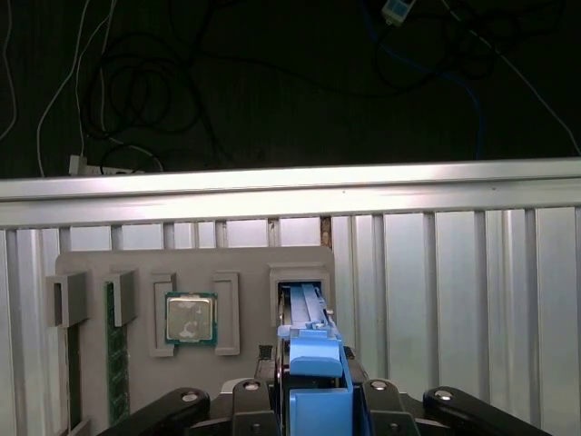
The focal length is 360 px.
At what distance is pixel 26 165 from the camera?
1102mm

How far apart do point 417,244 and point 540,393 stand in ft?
0.503

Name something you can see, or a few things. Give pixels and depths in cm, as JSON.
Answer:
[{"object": "disk", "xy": [313, 358], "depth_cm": 12.2}]

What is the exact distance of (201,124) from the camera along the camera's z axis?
3.580 ft

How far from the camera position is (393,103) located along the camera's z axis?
1100mm

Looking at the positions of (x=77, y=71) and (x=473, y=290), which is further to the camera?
(x=77, y=71)

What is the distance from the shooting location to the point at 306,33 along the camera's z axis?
1086 mm

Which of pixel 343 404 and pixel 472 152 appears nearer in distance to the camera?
pixel 343 404

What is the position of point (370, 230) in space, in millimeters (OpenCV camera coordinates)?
(61, 6, 274)

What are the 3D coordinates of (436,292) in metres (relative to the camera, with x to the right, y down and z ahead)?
(0.112, 0.054, 0.276)

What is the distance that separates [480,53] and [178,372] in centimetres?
124.7

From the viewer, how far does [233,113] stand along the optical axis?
1.091m

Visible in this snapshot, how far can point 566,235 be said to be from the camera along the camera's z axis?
277 millimetres

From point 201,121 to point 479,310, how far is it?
3.245 ft

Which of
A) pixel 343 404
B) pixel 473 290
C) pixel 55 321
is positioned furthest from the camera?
pixel 473 290

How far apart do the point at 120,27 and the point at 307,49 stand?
577mm

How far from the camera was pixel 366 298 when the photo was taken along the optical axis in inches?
10.83

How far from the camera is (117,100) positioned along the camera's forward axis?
1094mm
